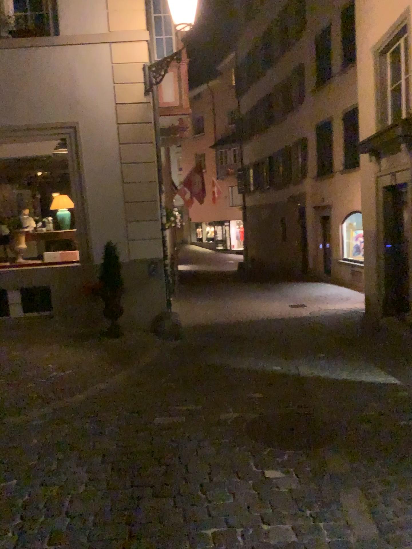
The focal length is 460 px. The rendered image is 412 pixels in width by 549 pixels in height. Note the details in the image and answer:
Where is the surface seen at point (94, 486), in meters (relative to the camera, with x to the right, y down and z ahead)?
(-0.69, 1.36, 2.84)

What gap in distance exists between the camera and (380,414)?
3.86 m

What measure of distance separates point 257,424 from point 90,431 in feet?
4.49

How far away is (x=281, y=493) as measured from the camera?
2723 mm

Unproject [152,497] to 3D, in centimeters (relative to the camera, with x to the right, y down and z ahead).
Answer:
(-31, 135, 270)

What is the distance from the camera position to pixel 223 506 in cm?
258

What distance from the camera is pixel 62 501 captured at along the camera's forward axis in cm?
268

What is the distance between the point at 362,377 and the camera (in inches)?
183

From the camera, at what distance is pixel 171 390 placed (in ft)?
15.5

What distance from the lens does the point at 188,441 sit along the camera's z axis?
3.48 metres

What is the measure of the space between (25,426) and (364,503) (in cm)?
271

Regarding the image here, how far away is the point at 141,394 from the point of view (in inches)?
182

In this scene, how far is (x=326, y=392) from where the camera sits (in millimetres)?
4449

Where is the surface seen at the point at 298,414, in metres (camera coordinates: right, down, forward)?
(0.81, 1.27, 3.99)
